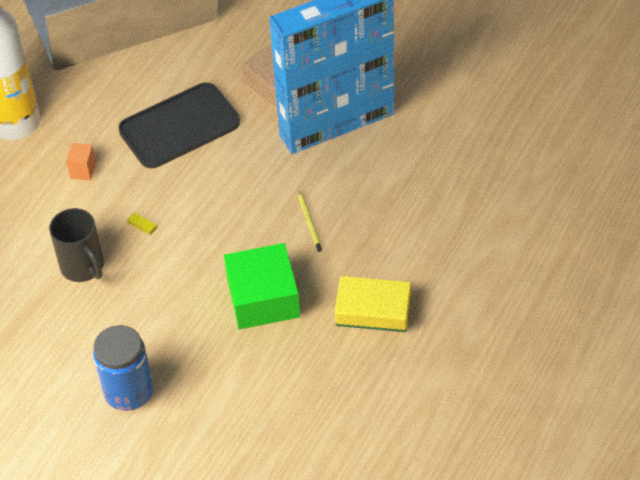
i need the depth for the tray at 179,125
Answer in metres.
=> 2.84 m
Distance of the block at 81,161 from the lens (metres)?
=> 2.74 m
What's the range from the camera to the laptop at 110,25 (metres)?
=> 2.86 m
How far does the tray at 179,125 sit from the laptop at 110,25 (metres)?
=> 0.22 m
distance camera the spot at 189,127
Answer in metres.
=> 2.83 m
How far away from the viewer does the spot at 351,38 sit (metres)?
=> 2.64 m
